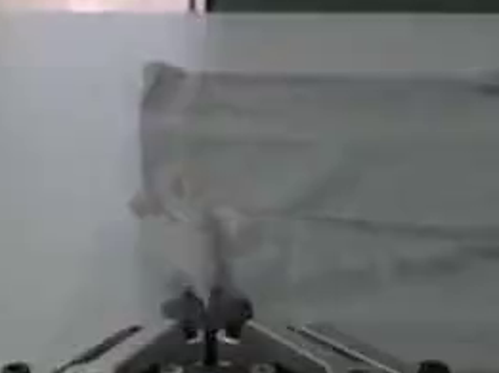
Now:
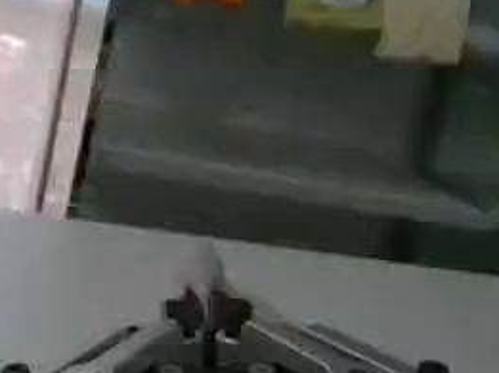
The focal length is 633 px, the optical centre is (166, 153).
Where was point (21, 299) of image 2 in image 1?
[135, 59]
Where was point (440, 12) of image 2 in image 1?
out of view
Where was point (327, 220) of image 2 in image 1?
[484, 15]
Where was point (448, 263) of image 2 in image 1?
out of view
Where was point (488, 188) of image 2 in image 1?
out of view
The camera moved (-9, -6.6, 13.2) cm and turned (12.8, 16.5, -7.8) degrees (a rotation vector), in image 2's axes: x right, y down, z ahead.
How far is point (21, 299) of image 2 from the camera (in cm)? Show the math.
Match in image 1: (135, 59)
Lens distortion: small
Corrected for the turn = (135, 59) rotated by (-12.8, -16.5, 7.8) degrees = (-51, 184)
Shift in y = 184 - 299 = -115 px
Pixels from centre = 184 - 153 = 31 px
Depth = (focal length * move down - pixels from centre * move ahead) / shift = (633 * (-6.6) - 31 * 13.2) / (-115) = (-4177.8 - 409.2) / (-115) = -4587 / (-115) = 39.9 cm
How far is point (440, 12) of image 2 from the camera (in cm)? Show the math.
Match in image 1: out of view, so can't triangulate
Depth: about 119.0 cm
